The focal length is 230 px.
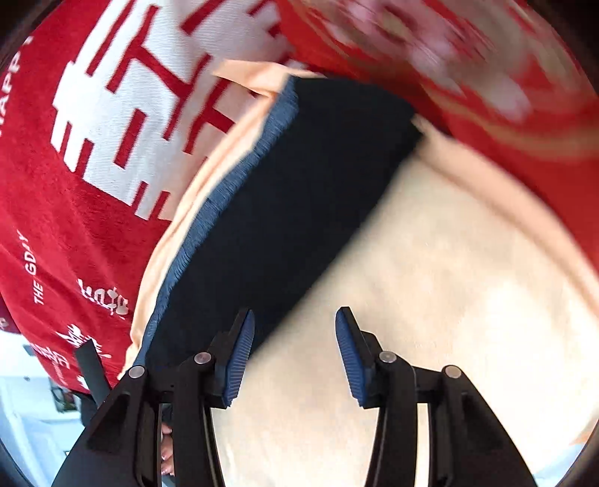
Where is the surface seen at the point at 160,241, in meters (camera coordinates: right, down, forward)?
(-0.213, -0.022, 0.321)

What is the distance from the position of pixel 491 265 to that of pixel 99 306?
654mm

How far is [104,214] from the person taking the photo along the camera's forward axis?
248mm

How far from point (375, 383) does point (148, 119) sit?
0.31 meters

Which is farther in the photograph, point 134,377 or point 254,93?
point 254,93

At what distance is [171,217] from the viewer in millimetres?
310

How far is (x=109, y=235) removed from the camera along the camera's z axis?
27.6cm

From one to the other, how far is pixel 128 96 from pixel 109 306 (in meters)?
0.44

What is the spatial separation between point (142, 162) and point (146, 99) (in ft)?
0.27

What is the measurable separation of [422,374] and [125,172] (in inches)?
13.50

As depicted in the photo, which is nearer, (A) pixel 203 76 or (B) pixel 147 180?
(A) pixel 203 76

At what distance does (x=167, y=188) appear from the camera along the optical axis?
0.27m

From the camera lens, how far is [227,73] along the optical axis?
18.5cm

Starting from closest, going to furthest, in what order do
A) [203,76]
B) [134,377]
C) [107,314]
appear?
[134,377]
[203,76]
[107,314]

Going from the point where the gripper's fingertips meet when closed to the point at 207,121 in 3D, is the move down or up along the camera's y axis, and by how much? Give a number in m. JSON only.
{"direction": "up", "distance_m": 0.194}

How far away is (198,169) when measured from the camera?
272 millimetres

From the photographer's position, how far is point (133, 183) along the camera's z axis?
0.790 feet

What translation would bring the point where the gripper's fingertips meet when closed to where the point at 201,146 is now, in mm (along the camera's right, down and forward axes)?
(-117, -172, 119)

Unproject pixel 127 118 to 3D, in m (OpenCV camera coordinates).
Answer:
(-0.193, -0.158, 0.178)

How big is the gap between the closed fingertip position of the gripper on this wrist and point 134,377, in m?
0.09

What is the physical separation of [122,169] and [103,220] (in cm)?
9.2

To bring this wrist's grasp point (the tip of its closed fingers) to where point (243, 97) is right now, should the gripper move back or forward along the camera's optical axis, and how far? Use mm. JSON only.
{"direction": "forward", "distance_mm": 90}

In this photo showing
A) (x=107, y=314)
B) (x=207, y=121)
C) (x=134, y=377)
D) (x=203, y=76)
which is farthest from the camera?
(x=107, y=314)

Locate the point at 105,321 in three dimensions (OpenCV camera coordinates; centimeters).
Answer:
(-50.8, 17.9, 44.3)

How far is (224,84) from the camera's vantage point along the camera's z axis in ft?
0.65

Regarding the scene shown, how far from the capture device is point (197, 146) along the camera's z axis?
24.6cm

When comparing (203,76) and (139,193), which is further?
(139,193)
